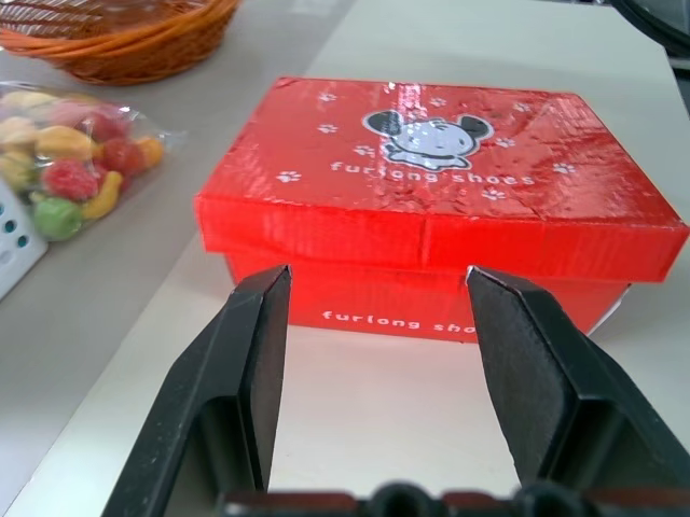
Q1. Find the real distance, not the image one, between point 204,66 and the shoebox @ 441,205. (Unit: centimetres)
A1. 37.9 centimetres

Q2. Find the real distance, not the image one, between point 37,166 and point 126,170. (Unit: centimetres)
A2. 5.5 centimetres

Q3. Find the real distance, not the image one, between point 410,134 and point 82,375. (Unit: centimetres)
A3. 22.9 centimetres

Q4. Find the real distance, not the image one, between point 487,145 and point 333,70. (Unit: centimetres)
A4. 27.6 centimetres

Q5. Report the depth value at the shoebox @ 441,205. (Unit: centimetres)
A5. 18.5 centimetres from the camera.

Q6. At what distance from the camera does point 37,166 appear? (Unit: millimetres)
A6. Roughly 285 millimetres.

